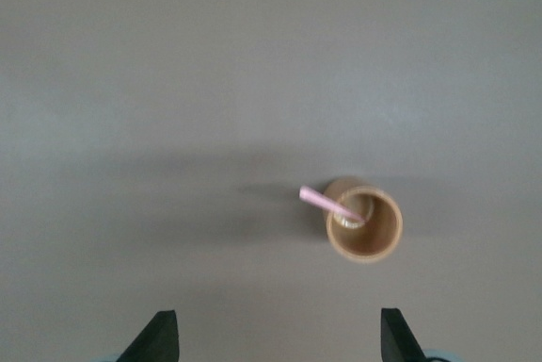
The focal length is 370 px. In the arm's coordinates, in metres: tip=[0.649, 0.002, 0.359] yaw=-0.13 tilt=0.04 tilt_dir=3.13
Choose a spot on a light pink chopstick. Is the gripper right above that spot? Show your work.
Light pink chopstick: pixel (326, 204)
Where the gripper would land: (303, 196)
Error right in the picture ≈ 0.027 m
Error up in the picture ≈ 0.017 m (measured in the arm's xy plane; from this camera angle, the point appears below the landing spot)
Picture right, in the arm's axes = (cos(yaw), sin(yaw)) = (cos(-0.13), sin(-0.13)) = (0.992, -0.130)
Picture up, in the arm's axes = (-sin(yaw), cos(yaw)) = (0.130, 0.992)
Move = error right * picture right + error up * picture up = 0.027 * (0.992, -0.130) + 0.017 * (0.130, 0.992) = (0.029, 0.013) m
Target = tip + move = (0.649, 0.002) + (0.029, 0.013) = (0.678, 0.015) m
Length of the move = sqrt(0.029^2 + 0.013^2) = 0.032 m
Lined up (within 0.02 m)? 0.032 >= 0.02, so no
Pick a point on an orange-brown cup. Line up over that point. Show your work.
Orange-brown cup: pixel (366, 227)
Where the gripper would land: (303, 196)
Error right in the picture ≈ 0.084 m
Error up in the picture ≈ -0.036 m
Picture right, in the arm's axes = (cos(yaw), sin(yaw)) = (cos(-0.13), sin(-0.13)) = (0.992, -0.130)
Picture up, in the arm's axes = (-sin(yaw), cos(yaw)) = (0.130, 0.992)
Move = error right * picture right + error up * picture up = 0.084 * (0.992, -0.130) + (-0.036) * (0.130, 0.992) = (0.079, -0.047) m
Target = tip + move = (0.649, 0.002) + (0.079, -0.047) = (0.728, -0.045) m
Length of the move = sqrt(0.079^2 + (-0.047)^2) = 0.092 m
Lined up before the move (within 0.02 m)? 0.092 >= 0.02, so no
